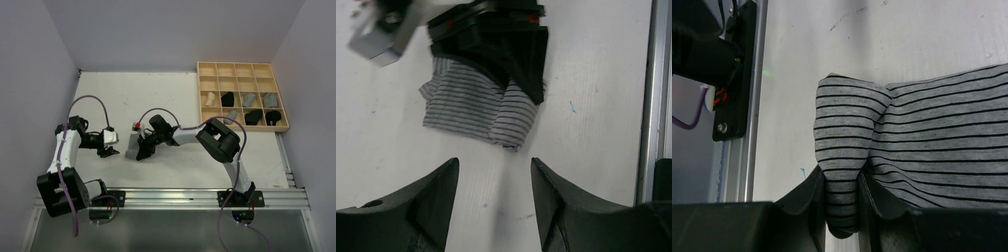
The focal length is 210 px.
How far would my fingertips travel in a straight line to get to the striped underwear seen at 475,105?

The striped underwear seen at 475,105 is 0.126 m away.

